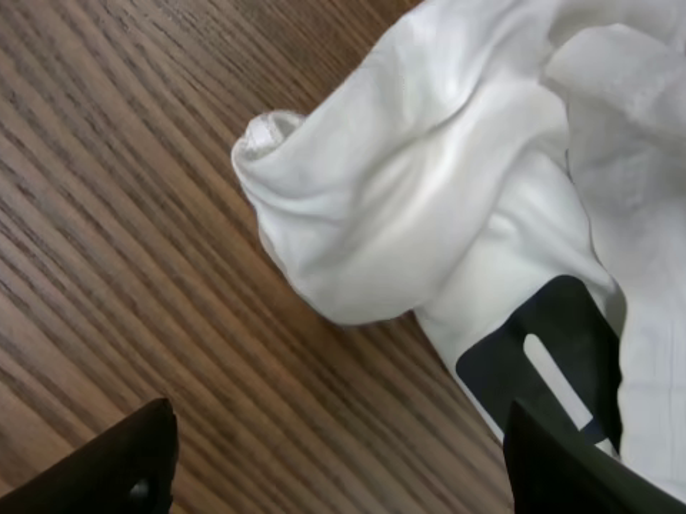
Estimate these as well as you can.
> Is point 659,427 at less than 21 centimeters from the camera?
yes
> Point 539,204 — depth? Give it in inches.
5.2 inches
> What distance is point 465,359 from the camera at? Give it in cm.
14.6 centimeters
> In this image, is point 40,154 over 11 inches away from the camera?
no
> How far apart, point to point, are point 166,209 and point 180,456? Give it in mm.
78 millimeters
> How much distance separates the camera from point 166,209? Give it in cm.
13.1 centimeters
